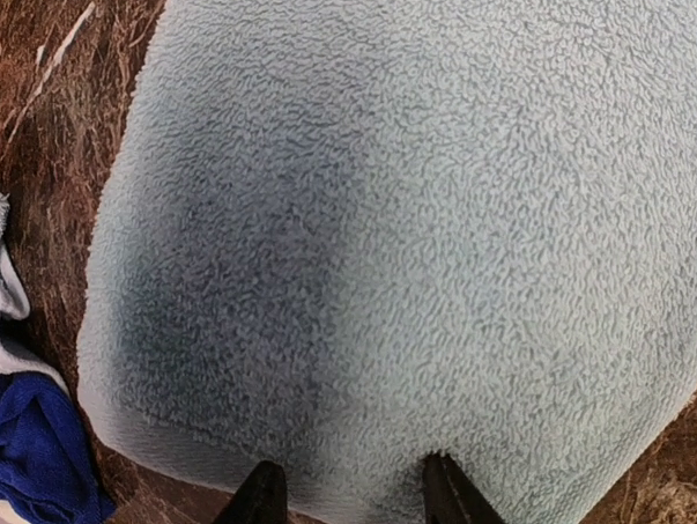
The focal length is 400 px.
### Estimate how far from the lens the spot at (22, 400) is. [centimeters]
13.1 cm

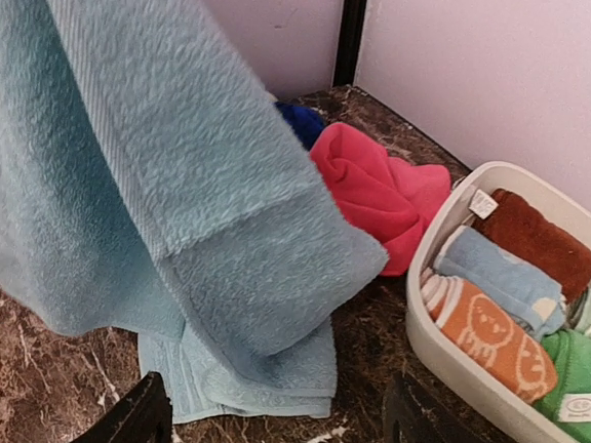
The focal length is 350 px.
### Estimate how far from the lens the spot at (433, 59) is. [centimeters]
48.0 cm

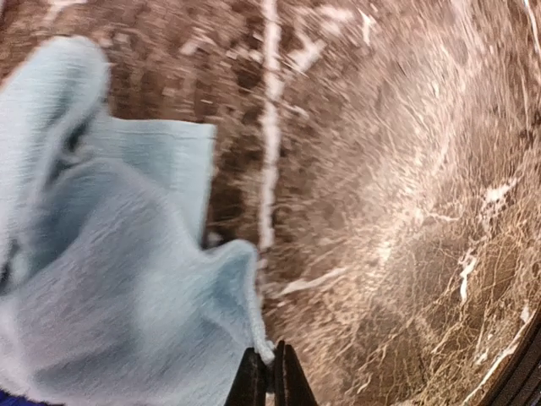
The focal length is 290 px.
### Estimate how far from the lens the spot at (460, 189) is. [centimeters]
12.3 cm

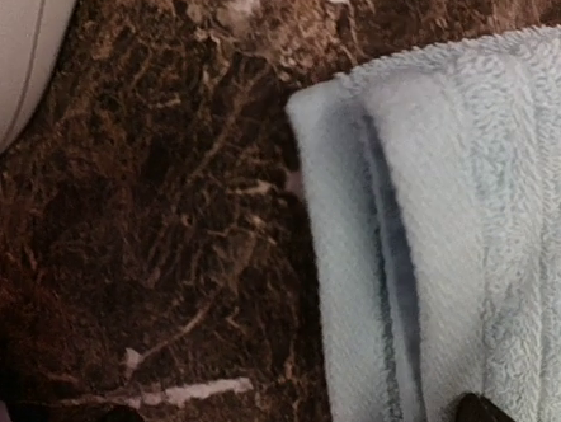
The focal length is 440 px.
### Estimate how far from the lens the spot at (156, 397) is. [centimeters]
12.9 cm

